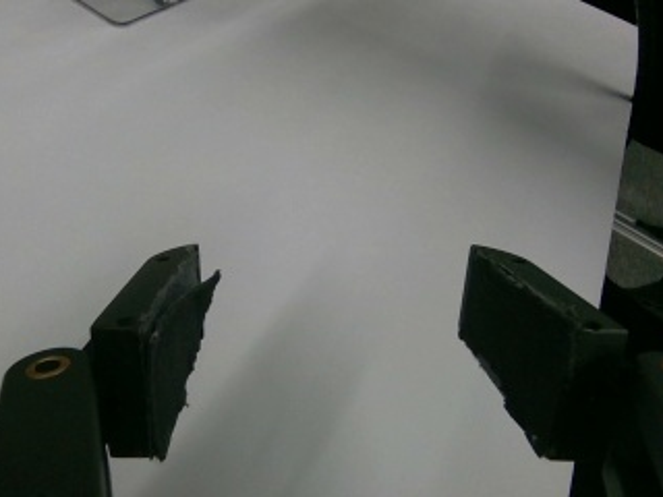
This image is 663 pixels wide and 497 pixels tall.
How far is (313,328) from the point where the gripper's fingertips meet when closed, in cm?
8.7

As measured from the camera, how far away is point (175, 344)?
7.9 cm

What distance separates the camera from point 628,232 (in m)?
1.391

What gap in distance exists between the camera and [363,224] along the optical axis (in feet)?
0.779

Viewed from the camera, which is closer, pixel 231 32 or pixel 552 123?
pixel 231 32

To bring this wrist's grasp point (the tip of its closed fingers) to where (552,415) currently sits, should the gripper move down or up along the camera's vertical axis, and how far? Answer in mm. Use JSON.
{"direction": "down", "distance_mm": 20}

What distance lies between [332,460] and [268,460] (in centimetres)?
2.4

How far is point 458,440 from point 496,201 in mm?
146

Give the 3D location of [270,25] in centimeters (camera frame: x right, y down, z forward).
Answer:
(-4.4, -16.0, 32.0)

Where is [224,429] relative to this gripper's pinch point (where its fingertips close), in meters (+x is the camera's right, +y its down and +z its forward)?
(-0.039, 0.059, 0.048)

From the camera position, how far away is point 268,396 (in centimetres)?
17.4

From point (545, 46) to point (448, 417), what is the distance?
36.1 cm

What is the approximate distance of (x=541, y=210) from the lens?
28.4 centimetres

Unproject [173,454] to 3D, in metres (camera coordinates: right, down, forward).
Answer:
(-0.055, 0.072, 0.152)

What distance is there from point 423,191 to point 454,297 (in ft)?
0.224

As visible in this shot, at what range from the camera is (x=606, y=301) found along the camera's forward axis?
1.306 feet

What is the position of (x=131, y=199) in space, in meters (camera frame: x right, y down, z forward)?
(-0.095, -0.023, 0.206)

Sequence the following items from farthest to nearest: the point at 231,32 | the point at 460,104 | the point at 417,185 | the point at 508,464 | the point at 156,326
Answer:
the point at 460,104
the point at 231,32
the point at 417,185
the point at 508,464
the point at 156,326

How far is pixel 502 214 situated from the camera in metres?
0.272

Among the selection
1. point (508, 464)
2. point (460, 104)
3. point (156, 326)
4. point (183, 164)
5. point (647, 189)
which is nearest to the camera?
point (156, 326)

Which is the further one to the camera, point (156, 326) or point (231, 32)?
point (231, 32)

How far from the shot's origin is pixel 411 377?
0.196 metres

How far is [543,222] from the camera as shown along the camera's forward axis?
27.8 centimetres

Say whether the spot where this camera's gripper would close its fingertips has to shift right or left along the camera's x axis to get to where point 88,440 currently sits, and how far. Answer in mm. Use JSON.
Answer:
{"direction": "left", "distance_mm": 29}

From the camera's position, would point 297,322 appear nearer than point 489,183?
Yes

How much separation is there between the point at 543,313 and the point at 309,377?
4.74 inches
